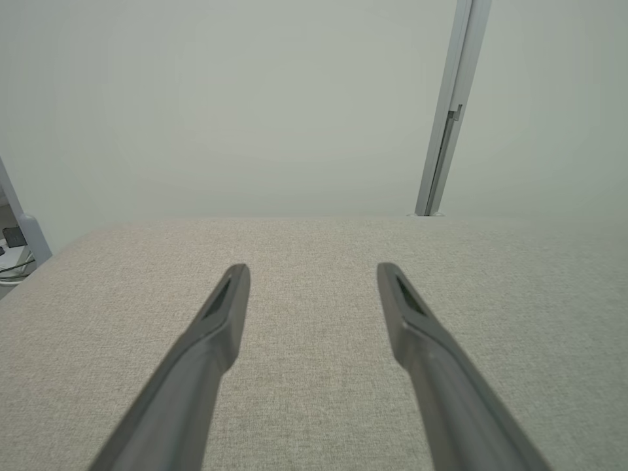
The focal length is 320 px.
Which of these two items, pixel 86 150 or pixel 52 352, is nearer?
pixel 52 352

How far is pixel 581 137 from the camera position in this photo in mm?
755

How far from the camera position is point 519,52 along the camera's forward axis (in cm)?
66.7

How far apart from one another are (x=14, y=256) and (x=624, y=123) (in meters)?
1.828

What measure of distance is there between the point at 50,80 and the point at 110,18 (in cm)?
18.5

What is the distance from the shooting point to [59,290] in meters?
0.339

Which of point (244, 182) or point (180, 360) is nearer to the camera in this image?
point (180, 360)

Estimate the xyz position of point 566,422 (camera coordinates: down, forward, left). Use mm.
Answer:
(132, 208, -179)

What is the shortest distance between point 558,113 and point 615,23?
197mm

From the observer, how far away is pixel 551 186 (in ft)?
2.673

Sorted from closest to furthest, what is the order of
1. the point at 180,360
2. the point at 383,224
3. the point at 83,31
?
1. the point at 180,360
2. the point at 383,224
3. the point at 83,31

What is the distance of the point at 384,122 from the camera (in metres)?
0.724

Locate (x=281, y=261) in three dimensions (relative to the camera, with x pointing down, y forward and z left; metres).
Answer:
(0.031, 0.374, 0.037)

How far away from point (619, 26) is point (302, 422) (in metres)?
0.971

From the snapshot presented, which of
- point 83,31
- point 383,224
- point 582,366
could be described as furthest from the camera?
point 83,31

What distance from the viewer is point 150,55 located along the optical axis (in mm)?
644

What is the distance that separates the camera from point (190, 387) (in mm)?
64

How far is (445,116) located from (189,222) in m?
0.600

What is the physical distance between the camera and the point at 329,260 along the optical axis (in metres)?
0.374

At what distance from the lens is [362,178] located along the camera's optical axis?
78.5 cm

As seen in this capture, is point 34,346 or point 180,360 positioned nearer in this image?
point 180,360

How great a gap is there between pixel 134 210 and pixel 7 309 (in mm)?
516

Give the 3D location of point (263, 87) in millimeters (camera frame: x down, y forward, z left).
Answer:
(-309, 684, 104)
